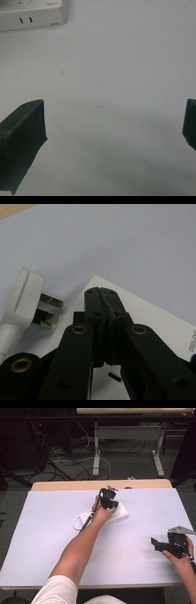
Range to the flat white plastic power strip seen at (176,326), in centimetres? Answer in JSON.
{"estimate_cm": 11.6}

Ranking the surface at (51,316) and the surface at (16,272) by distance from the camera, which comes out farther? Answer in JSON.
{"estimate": "surface at (16,272)"}

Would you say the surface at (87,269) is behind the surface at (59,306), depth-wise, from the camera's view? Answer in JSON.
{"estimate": true}

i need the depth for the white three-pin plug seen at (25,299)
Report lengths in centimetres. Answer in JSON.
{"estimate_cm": 10.1}

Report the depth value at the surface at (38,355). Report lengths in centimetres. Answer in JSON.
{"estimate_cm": 12.0}

